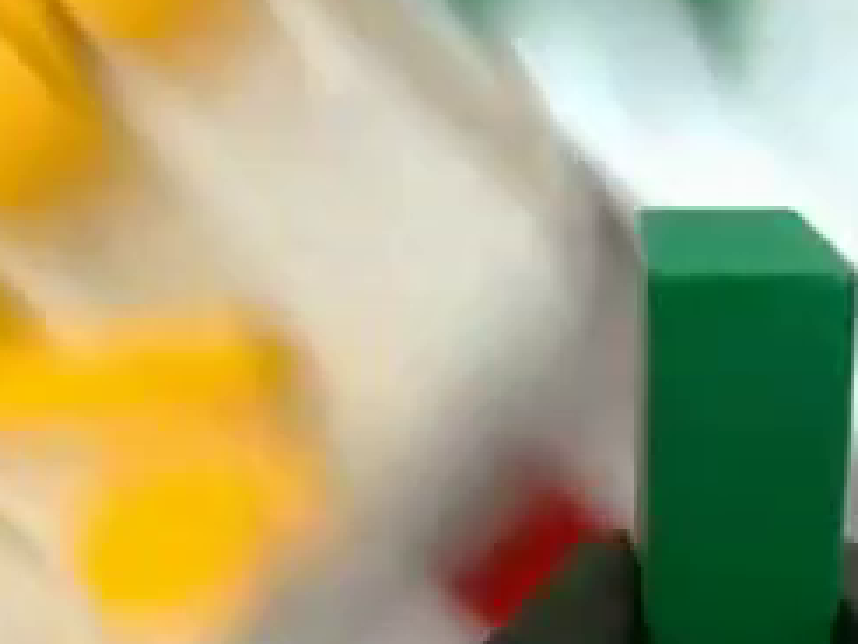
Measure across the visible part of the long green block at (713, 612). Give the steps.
True span ~ 1.4 cm
Endpoints: (641, 612), (834, 614)
Apparent span = sqrt((834 - 641)**2 + (614 - 612)**2) = 193 px
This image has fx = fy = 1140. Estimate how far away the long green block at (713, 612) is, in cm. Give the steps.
Distance = focal length * true span / apparent span = 1140 * 1.4 / 193 = 8.3 cm
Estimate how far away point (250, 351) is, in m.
0.213
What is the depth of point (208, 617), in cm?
17.2
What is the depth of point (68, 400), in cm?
21.3
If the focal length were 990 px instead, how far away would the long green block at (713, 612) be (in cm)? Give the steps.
Distance = focal length * true span / apparent span = 990 * 1.4 / 193 = 7.2 cm
